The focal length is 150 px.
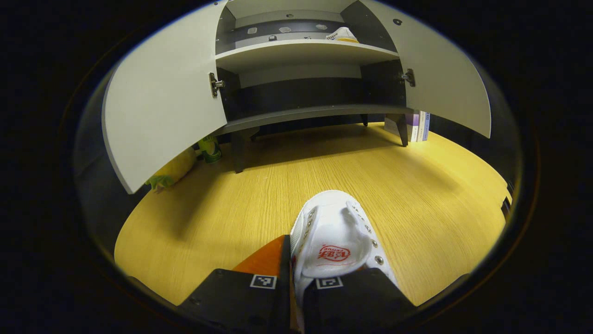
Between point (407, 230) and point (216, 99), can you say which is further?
point (216, 99)

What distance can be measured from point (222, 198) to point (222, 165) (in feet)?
0.558

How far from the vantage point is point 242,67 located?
1.106 ft

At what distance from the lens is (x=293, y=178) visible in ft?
0.971

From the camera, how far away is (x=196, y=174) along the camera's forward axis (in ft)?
1.204

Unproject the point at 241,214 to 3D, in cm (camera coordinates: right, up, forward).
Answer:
(-9.1, -8.5, 22.2)

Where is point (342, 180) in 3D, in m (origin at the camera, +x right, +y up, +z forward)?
(0.086, -0.025, 0.267)

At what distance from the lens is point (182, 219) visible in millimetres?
209

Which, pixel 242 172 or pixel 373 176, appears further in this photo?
pixel 242 172

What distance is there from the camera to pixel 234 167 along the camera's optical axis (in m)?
0.374

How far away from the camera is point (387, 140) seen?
0.407 meters

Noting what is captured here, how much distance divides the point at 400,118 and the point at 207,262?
522 millimetres

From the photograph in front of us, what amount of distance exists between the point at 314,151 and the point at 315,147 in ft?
0.109

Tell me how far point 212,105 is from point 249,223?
237 millimetres

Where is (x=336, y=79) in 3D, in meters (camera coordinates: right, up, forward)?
(0.155, 0.392, 0.458)

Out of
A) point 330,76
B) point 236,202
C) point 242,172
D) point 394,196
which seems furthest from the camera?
point 330,76

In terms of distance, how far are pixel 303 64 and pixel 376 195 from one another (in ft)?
1.749

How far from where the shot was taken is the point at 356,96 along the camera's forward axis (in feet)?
1.637

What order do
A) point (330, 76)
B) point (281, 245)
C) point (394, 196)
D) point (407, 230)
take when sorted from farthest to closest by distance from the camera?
point (330, 76) > point (394, 196) > point (407, 230) > point (281, 245)

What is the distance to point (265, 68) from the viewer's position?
1.337ft

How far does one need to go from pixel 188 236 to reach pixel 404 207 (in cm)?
35.7

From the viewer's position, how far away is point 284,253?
0.105 metres

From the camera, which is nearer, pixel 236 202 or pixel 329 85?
pixel 236 202
